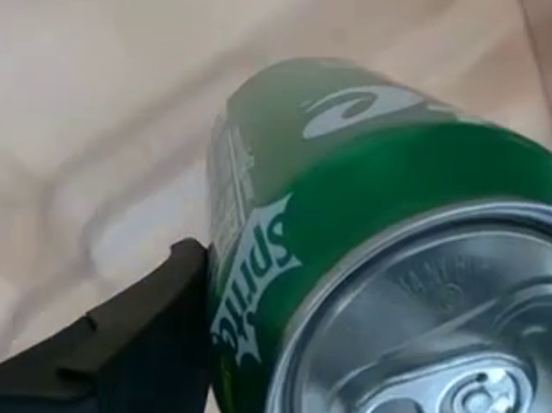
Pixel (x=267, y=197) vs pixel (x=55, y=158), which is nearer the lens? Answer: pixel (x=267, y=197)
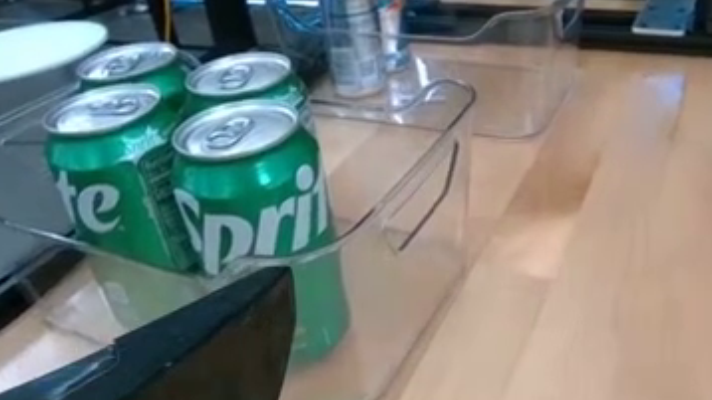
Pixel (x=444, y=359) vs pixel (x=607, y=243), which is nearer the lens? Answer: pixel (x=444, y=359)
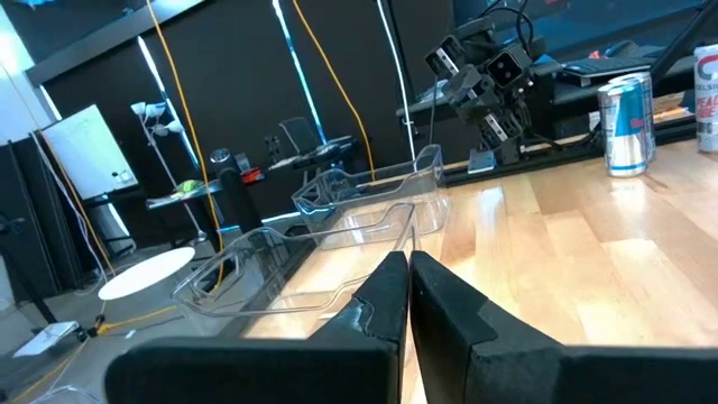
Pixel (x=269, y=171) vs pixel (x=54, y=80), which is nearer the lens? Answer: pixel (x=269, y=171)
